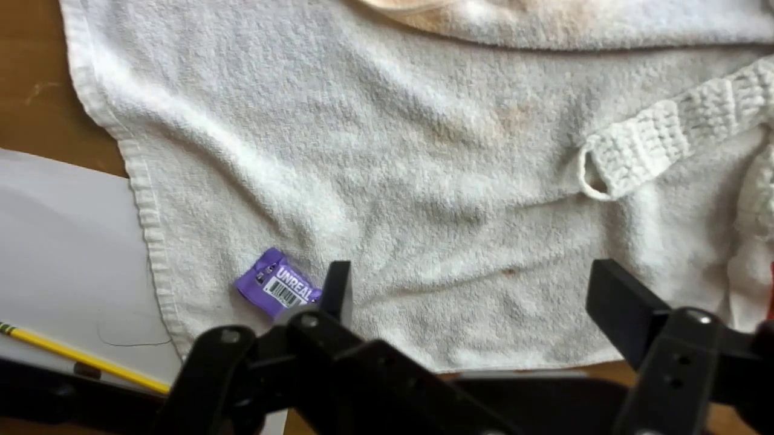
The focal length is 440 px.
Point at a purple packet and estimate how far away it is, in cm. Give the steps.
Location: (272, 284)
Endpoints: (260, 308), (297, 270)
Size in the image = sqrt((297 - 260)^2 + (308 - 270)^2) = 53 px
True size ≈ 4.1 cm
Depth = focal length * true size / size in the image = 440 * 4.1 / 53 = 34.0 cm
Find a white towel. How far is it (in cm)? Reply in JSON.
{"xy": [424, 199], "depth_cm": 33.0}
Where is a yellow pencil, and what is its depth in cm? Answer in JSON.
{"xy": [91, 364], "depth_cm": 39.2}
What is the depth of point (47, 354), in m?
0.397
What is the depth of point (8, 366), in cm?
38.8
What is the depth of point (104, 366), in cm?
39.3
